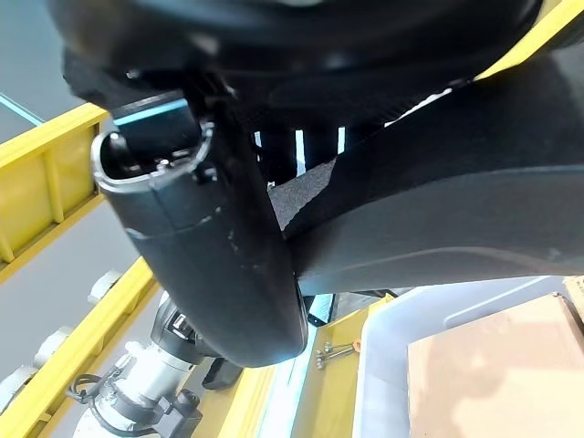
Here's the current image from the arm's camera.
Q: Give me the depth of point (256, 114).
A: Roughly 8.4 centimeters from the viewpoint.
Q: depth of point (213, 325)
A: About 8.8 centimeters from the camera.
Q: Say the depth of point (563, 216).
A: 7.3 centimeters from the camera.
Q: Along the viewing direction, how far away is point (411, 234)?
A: About 8.4 centimeters.
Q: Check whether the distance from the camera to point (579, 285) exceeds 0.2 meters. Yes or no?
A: Yes.
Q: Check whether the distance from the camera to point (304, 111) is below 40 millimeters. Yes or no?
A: No.
